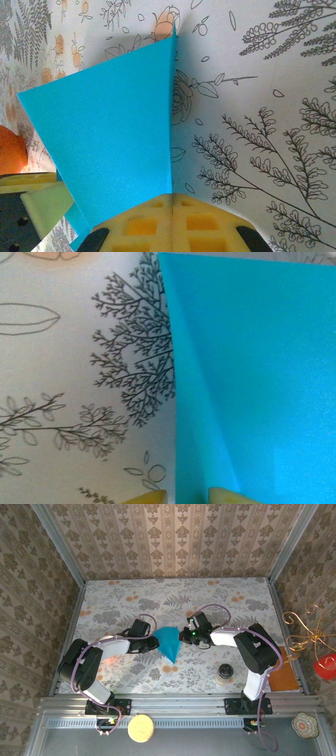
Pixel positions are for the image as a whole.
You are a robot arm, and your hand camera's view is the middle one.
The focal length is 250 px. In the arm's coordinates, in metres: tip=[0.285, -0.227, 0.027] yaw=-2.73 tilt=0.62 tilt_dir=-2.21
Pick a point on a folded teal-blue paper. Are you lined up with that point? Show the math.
Folded teal-blue paper: at (278, 376)
Going straight down, the gripper lands at: (188, 500)
Gap right in the image ≈ 0.042 m
Gap up in the image ≈ 0.045 m
Image right, in the arm's axes = (cos(yaw), sin(yaw)) = (cos(-2.73), sin(-2.73)) = (-0.916, -0.400)
Image up, in the arm's axes = (-sin(yaw), cos(yaw)) = (0.400, -0.916)
Move = gap right * image right + gap up * image up = 0.042 * (-0.916, -0.400) + 0.045 * (0.400, -0.916) = (-0.020, -0.058) m
Goal = tip + move = (0.285, -0.227) + (-0.020, -0.058) = (0.265, -0.285) m
Length of the move = sqrt((-0.020)^2 + (-0.058)^2) = 0.061 m
Lined up (within 0.02 m)? 0.061 >= 0.02, so no
